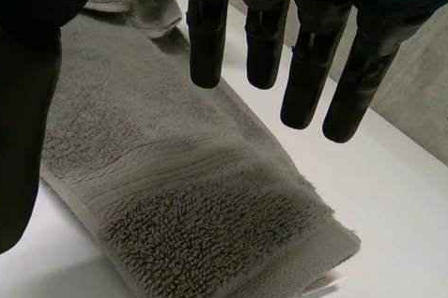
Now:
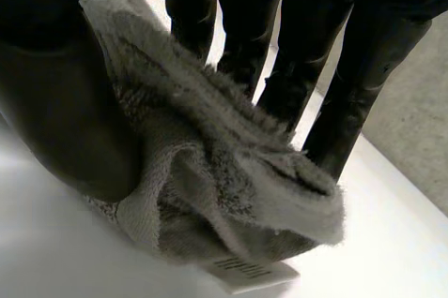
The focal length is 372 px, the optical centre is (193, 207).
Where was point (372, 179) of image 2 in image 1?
[420, 181]
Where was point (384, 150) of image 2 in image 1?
[431, 149]
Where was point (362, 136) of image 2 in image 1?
[407, 137]
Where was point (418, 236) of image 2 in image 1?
out of view
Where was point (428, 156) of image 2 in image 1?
out of view
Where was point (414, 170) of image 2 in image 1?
out of view
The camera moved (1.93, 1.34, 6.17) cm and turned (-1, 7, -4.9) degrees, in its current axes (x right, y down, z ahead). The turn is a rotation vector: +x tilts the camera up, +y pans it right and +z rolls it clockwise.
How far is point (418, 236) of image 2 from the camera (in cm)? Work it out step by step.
Same point in image 1: out of view, so can't triangulate
Depth ≈ 38.3 cm
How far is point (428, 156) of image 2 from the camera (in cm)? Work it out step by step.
Same point in image 1: out of view, so can't triangulate
Depth ≈ 54.5 cm
